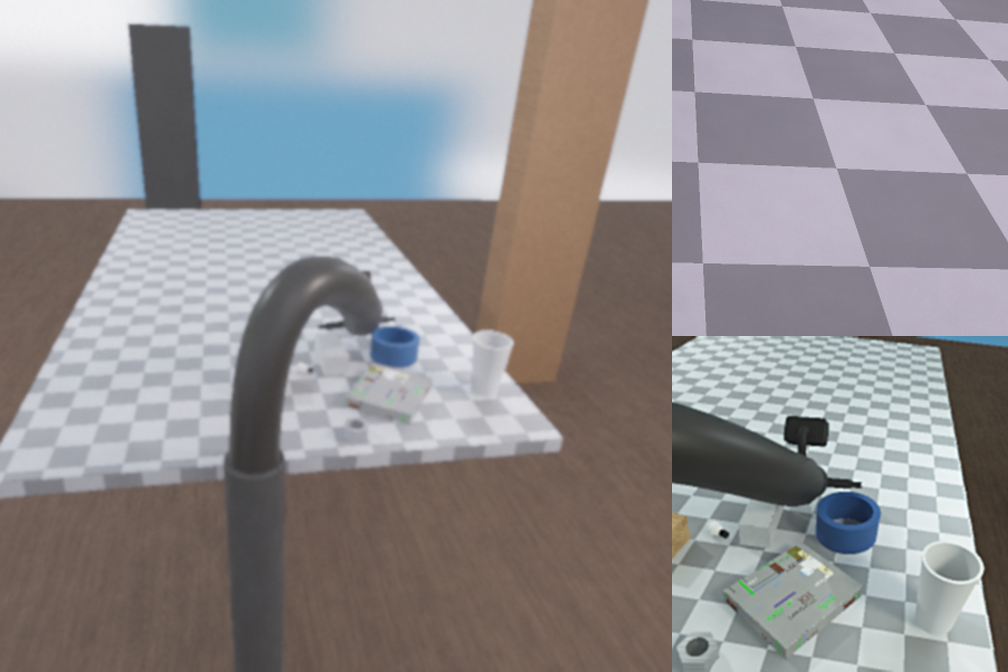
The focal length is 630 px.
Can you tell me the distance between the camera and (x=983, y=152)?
27.8 centimetres

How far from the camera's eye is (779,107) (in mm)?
277

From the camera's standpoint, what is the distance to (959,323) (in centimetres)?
19.4

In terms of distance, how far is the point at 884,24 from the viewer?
1.237 ft

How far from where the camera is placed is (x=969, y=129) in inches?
11.49

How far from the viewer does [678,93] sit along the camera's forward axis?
0.270 metres

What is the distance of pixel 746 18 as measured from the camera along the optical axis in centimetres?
34.9
